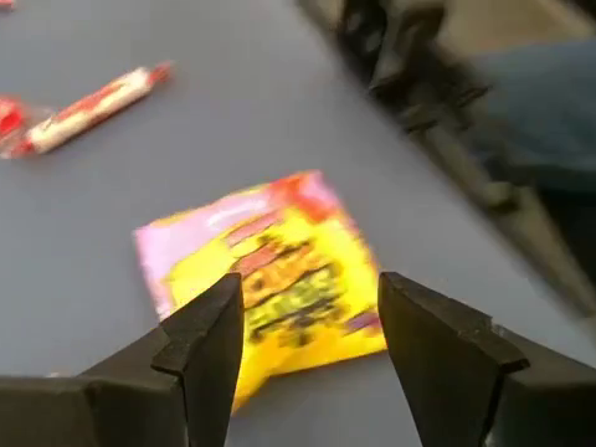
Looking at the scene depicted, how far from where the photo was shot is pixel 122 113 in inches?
7.85

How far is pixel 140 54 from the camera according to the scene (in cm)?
22.8

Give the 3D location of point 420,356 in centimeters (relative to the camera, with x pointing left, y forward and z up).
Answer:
(-2.4, 8.2, -2.7)

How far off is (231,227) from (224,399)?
0.235 ft

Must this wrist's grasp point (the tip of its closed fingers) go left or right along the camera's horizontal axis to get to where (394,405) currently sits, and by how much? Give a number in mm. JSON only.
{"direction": "right", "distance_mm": 27}

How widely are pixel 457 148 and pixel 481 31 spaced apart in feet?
5.991

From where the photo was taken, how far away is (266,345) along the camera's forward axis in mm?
119

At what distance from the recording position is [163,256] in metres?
0.145

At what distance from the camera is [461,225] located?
0.163m

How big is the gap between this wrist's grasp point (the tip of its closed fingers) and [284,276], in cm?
2.4

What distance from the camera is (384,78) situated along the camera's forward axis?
189mm

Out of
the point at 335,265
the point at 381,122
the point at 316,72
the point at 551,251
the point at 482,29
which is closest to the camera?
the point at 335,265

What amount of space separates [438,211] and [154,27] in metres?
0.201

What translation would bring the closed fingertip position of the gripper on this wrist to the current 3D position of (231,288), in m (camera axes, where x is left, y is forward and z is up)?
(0.018, -0.017, 0.005)

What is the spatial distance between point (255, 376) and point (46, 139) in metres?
0.149

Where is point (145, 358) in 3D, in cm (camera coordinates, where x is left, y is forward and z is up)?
(2.4, 6.1, -2.1)

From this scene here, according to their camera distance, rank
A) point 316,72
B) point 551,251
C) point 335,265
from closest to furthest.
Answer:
1. point 335,265
2. point 551,251
3. point 316,72

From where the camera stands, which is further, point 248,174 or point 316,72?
point 316,72

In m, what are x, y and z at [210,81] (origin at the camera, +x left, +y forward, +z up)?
(0.047, 0.214, 0.076)

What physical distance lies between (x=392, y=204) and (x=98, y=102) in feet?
0.485

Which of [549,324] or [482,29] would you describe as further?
[482,29]

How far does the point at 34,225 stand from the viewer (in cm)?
16.1

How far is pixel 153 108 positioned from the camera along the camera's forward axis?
0.201m

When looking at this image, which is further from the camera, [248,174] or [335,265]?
[248,174]

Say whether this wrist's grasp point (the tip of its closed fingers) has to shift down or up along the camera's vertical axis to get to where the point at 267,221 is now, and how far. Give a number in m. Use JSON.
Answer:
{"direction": "up", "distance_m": 0.021}

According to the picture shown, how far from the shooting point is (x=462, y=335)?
70mm
